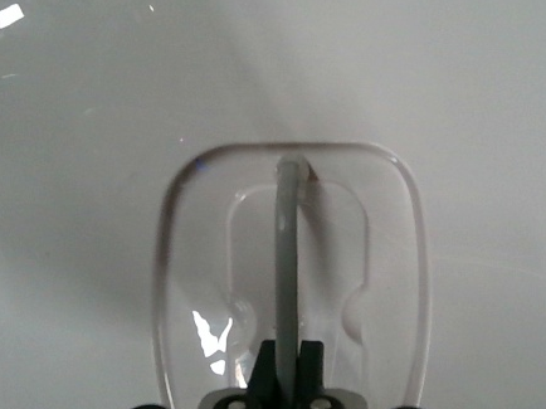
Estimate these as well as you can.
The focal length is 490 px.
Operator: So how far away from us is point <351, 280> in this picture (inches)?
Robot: 6.8
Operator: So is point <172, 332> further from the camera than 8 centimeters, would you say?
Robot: yes
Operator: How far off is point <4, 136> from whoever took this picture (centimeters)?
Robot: 15.7
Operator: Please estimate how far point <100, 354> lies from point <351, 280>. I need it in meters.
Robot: 0.089
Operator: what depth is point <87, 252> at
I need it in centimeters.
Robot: 16.4
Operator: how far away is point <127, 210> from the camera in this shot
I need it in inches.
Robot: 6.4
